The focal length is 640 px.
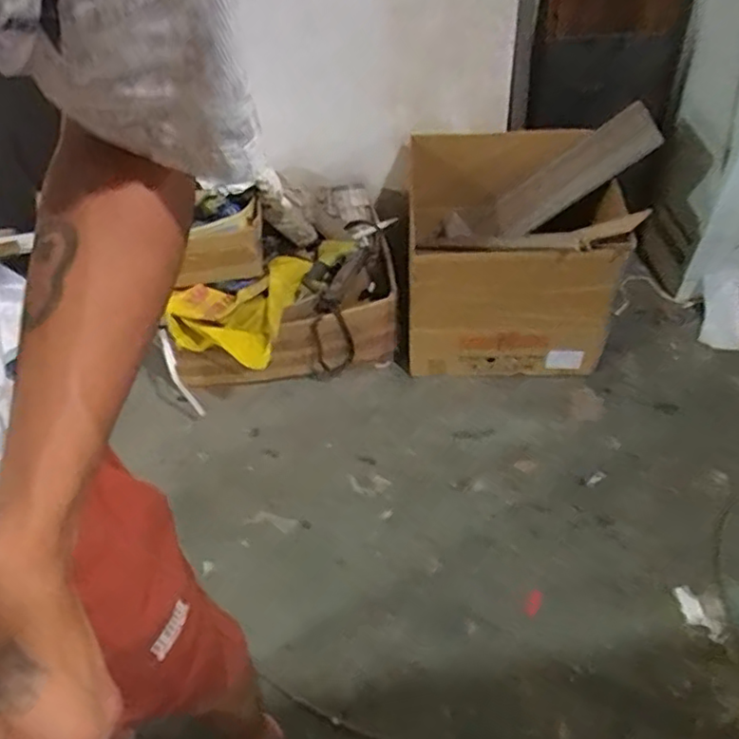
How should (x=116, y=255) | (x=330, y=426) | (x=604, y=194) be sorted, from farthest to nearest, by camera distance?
(x=330, y=426) → (x=604, y=194) → (x=116, y=255)

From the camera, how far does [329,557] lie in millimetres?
1264

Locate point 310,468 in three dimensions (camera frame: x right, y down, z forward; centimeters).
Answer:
(-12.7, 21.2, 137.4)

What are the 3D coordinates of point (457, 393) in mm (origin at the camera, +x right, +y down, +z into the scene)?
(199, 55, 1454)

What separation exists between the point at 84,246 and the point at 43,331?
0.154 feet

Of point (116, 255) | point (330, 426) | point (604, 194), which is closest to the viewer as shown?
point (116, 255)

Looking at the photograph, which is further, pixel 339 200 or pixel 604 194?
pixel 339 200

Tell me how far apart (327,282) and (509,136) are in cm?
51.9

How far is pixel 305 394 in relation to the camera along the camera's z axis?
57.88 inches

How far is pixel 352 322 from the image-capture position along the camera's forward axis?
54.93 inches

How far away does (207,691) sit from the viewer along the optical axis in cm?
60.7

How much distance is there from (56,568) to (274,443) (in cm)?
111.6

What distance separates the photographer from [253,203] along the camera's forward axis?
127.5cm

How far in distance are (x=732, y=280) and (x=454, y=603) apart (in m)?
1.044

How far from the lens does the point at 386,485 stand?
4.423 feet

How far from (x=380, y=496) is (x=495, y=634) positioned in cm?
34.5

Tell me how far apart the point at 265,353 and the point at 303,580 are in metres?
0.444

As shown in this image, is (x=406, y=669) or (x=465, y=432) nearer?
(x=406, y=669)

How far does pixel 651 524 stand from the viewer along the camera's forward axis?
4.155 feet

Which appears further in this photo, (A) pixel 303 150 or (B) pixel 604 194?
(A) pixel 303 150

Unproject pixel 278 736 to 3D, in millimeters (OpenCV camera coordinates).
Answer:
(-145, 588, 1031)

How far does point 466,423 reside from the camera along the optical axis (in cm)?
140.5

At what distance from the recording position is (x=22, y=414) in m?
0.315
